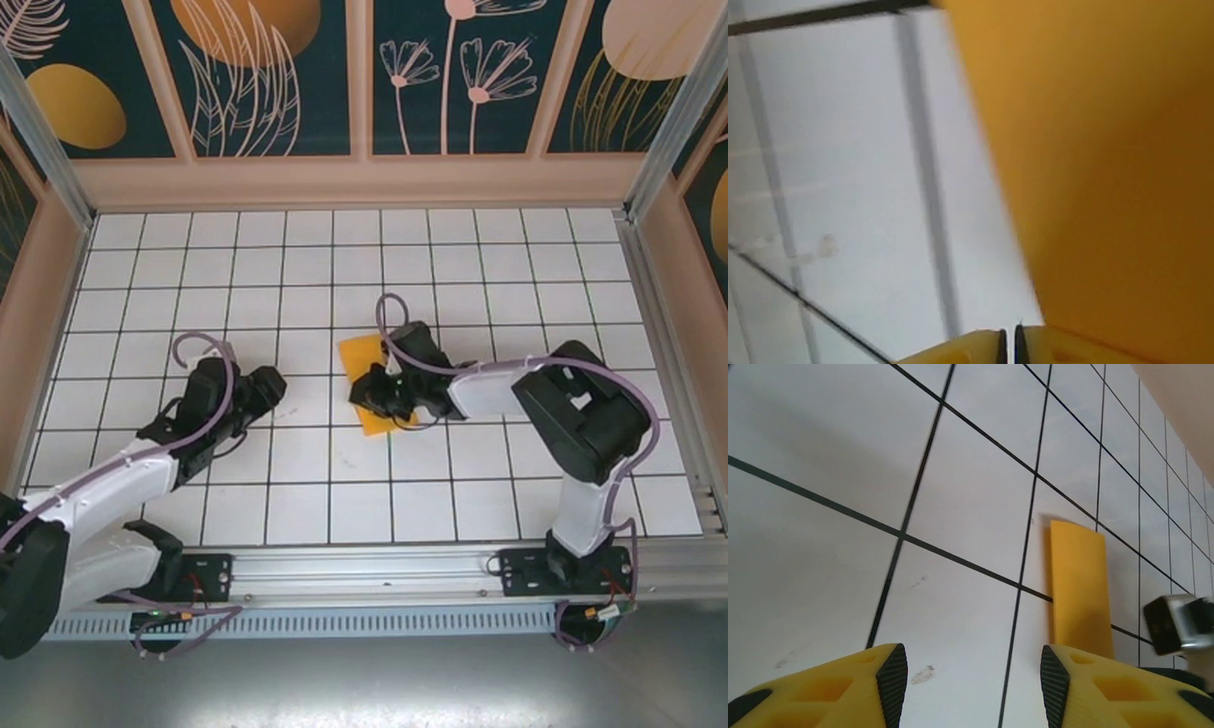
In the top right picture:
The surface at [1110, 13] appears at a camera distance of 7.3 cm.
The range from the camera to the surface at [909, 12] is 11.2 cm.
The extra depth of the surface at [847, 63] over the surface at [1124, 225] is 5.8 cm.
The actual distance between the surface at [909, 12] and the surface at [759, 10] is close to 8.2 cm.
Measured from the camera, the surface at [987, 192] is 10.9 cm away.
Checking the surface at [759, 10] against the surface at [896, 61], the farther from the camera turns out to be the surface at [759, 10].
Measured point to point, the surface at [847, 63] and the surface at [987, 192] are 5.4 cm apart.
